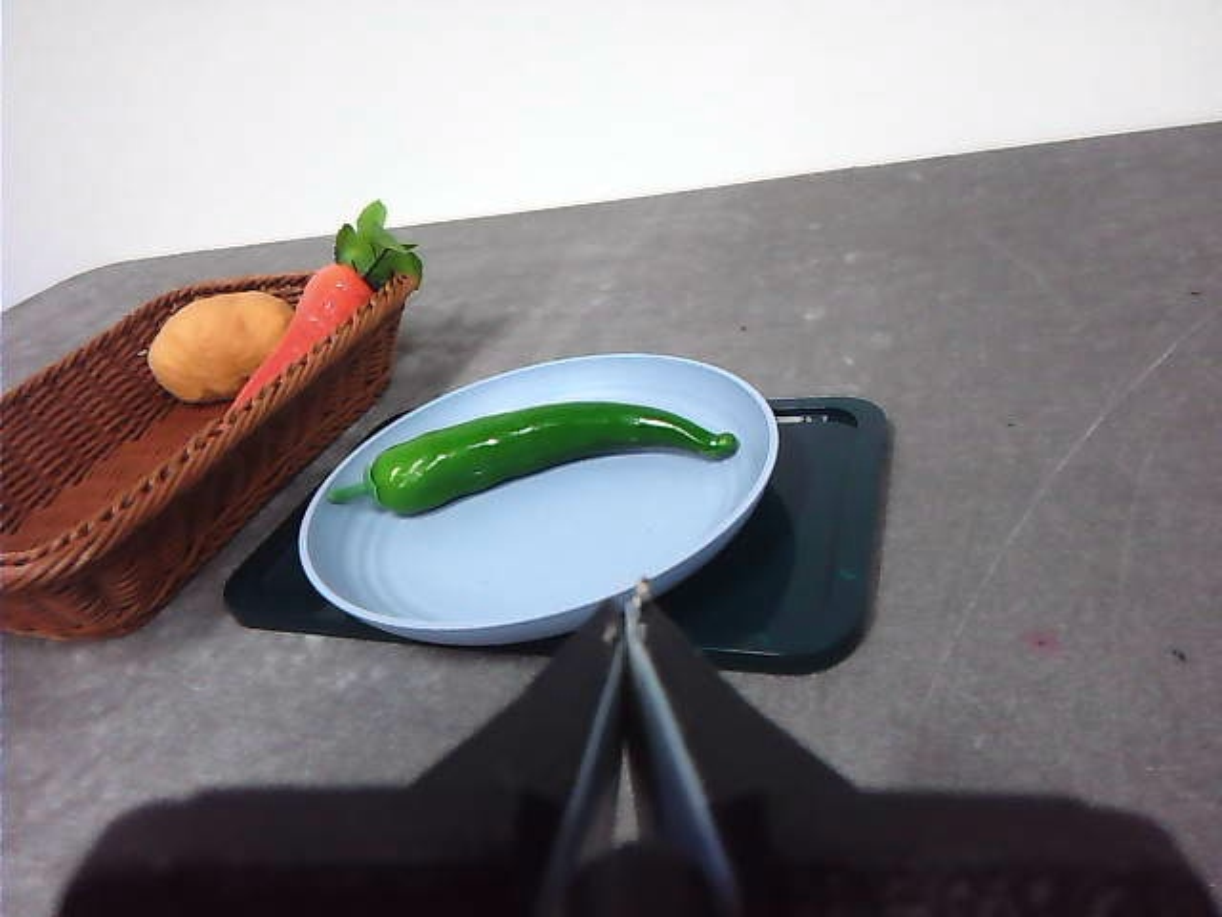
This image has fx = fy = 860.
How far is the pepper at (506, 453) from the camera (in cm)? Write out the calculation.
Actual size ≈ 14.7 cm
Edge pixels: (361, 480), (690, 421)
Size in pixels = sqrt((690 - 361)^2 + (480 - 421)^2) = 334 px
Distance from the camera = focal length * actual size / size in pixels = 860 * 14.7 / 334 = 37.9 cm
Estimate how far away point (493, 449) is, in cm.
38.4
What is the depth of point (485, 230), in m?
0.771
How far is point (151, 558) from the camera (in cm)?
35.5
